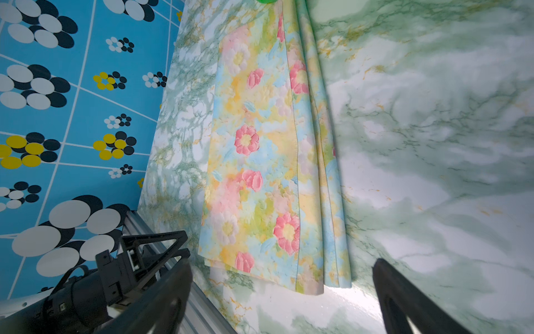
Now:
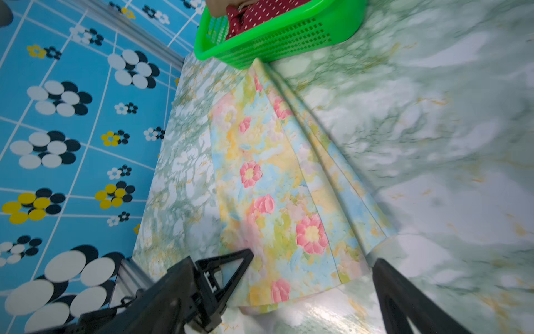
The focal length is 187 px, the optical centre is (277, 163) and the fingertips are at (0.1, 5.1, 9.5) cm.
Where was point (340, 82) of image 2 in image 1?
[418, 32]
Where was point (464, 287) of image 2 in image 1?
out of view
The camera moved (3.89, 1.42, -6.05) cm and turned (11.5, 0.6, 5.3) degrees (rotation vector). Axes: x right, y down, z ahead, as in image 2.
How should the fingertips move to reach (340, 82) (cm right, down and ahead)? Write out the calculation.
Match in image 1: (418, 32)
Lens distortion: small
Corrected for the turn = (418, 32) rotated by (-11.5, -0.6, -5.3) degrees = (390, 72)
Shift in x = 390 − 340 = 50 px
Pixels from centre = 390 − 277 = 113 px
Depth = (focal length × move right − pixels from centre × move ahead) ÷ shift = (187 × 3.89 − 113 × (-6.05)) ÷ 50 = (727.43 − (-683.65)) ÷ 50 = 1411.08 ÷ 50 = 28.2 cm
Right of the camera ≈ 9.4 cm
Down from the camera ≈ -11.4 cm
From the fingertips = (right, down, depth) − fingertips = (9.4, -11.4, 28.2) − (0.1, 5.1, 9.5) = (9.3, -16.5, 18.7) cm
Would the fingertips close on that exact spot? no
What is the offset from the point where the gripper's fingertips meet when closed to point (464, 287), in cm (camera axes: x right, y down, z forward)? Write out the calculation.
Match in image 1: out of view, so can't triangulate
Depth by eye ≈ 15.7 cm
Right of the camera ≈ 15.7 cm
Down from the camera ≈ 9.8 cm
From the fingertips = (right, down, depth) − fingertips = (15.7, 9.8, 15.7) − (0.1, 5.1, 9.5) = (15.6, 4.7, 6.2) cm
Would the fingertips close on that exact spot? no
